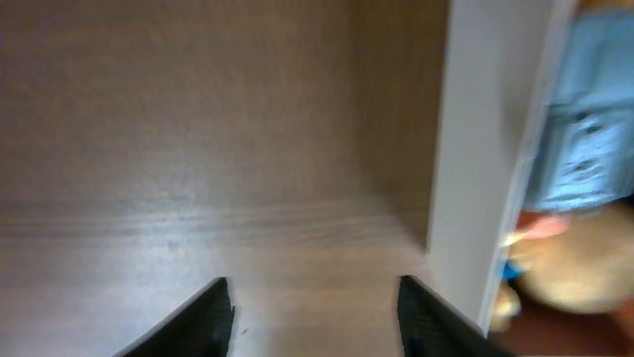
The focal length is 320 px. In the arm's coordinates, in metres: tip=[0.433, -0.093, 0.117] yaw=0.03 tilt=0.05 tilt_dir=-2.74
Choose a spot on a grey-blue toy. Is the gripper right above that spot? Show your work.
Grey-blue toy: at (589, 118)
Where the gripper would land: (327, 140)
Gap right in the picture ≈ 0.103 m
Gap up in the picture ≈ 0.038 m
Picture right, in the arm's axes = (cos(yaw), sin(yaw)) = (cos(0.03), sin(0.03)) = (1.000, 0.030)
Picture up, in the arm's axes = (-sin(yaw), cos(yaw)) = (-0.030, 1.000)
Move = gap right × picture right + gap up × picture up = 0.103 × (1.000, 0.030) + 0.038 × (-0.030, 1.000) = (0.102, 0.041) m
New position = tip + move = (0.433, -0.093) + (0.102, 0.041) = (0.535, -0.052) m
Distance to move = √(0.102² + 0.041²) = 0.110 m
Lined up (within 0.02 m)? 0.110 ≥ 0.02, so no
